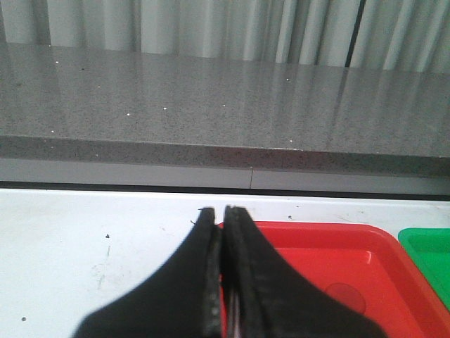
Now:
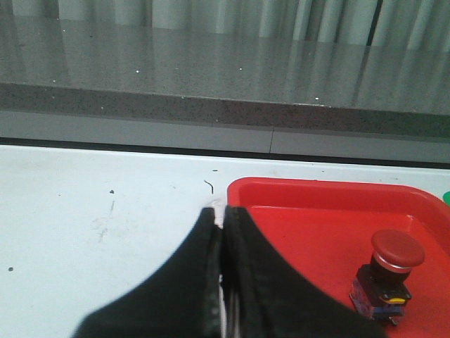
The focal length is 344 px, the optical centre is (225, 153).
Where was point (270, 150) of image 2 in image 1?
[250, 186]
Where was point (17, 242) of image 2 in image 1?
[27, 292]
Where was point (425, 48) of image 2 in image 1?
[400, 68]
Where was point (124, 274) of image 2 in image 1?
hidden
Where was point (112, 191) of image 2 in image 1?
[107, 236]
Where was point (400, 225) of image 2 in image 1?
[360, 262]
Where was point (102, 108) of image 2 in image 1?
[97, 155]
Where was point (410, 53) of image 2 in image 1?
[385, 75]
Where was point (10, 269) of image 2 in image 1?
[23, 319]
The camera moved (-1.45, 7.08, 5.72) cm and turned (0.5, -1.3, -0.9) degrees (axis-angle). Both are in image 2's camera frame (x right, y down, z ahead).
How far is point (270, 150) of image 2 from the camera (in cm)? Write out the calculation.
Same point in image 1: (250, 186)
Lens distortion: small
Without the rotation = (250, 186) rotated by (-0.5, 1.3, 0.9) degrees = (257, 190)
Shift in y = 190 - 150 = 40 px
Pixels from centre = 190 - 153 = 37 px
Depth = (focal length × move down - pixels from centre × move ahead) / shift = (344 × 7.08 - 37 × 5.72) / 40 = (2435.52 - 211.64) / 40 = 2223.88 / 40 = 55.6 cm
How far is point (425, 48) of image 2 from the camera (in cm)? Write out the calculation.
Same point in image 1: (400, 68)
Lens distortion: small
Without the rotation = (400, 68) rotated by (-0.5, 1.3, 0.9) degrees = (411, 73)
Shift in y = 73 - 48 = 25 px
Pixels from centre = 73 - 153 = -80 px
Depth = (focal length × move down - pixels from centre × move ahead) / shift = (344 × 7.08 - (-80) × 5.72) / 25 = (2435.52 - (-457.6)) / 25 = 2893.12 / 25 = 115.7 cm
